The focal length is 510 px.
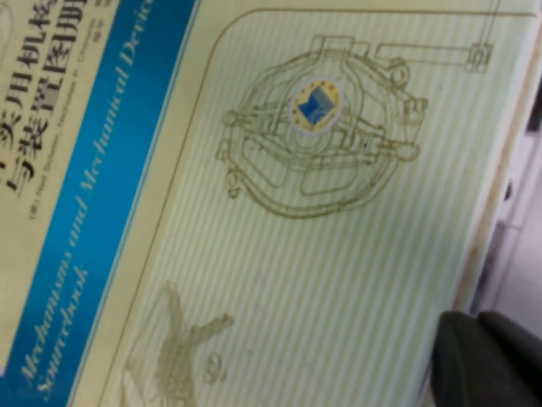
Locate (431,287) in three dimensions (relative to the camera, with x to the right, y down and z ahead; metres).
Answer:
(0.040, 0.018, 0.127)

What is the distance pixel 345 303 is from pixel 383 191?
0.031 metres

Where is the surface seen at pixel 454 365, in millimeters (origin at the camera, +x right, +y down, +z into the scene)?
(36, 29, 101)

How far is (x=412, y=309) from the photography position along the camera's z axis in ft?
0.421

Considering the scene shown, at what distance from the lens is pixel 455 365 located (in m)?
0.100

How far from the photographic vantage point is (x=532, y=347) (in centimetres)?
9.8

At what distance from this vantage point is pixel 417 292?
0.420 feet

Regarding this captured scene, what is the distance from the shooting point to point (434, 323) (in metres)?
0.126

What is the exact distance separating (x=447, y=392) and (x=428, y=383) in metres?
0.018

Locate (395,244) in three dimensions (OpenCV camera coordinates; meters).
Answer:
(0.033, 0.008, 0.132)

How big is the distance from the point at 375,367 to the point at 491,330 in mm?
35

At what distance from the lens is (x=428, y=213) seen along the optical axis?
12.9 cm

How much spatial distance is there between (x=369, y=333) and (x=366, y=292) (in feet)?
0.034

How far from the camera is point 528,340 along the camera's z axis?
0.330 feet

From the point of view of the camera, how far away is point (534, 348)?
0.097 m

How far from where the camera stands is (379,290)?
13.3 cm
